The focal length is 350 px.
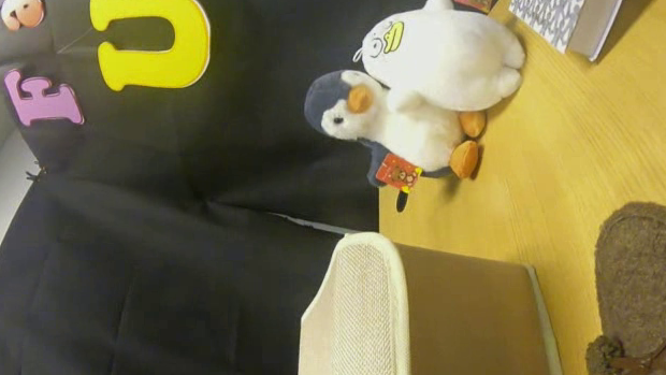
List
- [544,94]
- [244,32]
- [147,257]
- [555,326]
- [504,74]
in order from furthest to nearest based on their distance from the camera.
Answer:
[147,257] > [244,32] > [504,74] > [544,94] > [555,326]

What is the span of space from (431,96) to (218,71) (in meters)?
0.473

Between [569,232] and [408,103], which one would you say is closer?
[569,232]

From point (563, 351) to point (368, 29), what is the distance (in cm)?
58.7

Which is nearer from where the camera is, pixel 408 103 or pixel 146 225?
pixel 408 103

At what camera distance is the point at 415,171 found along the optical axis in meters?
0.430

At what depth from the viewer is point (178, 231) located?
105.3 cm

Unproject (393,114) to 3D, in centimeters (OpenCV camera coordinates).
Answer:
(6.8, -10.1, 40.8)

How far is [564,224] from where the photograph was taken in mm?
235

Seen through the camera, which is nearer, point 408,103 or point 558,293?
point 558,293

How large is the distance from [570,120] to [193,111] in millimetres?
749

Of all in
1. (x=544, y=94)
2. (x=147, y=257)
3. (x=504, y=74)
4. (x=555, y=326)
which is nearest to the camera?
(x=555, y=326)

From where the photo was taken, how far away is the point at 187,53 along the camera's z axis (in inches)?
24.13

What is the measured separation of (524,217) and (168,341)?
965 mm

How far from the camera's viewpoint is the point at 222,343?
857 millimetres

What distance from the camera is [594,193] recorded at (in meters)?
0.211

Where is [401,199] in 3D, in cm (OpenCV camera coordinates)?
(13.2, 2.5, 68.0)

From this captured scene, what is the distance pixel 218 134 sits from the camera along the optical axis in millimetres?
838

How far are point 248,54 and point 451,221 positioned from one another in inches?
19.96

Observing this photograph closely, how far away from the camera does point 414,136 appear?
1.349 feet

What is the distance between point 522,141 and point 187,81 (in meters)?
0.651

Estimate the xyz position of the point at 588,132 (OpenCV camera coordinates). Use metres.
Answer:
(0.202, -0.065, 0.234)

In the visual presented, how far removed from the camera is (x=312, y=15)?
536 mm
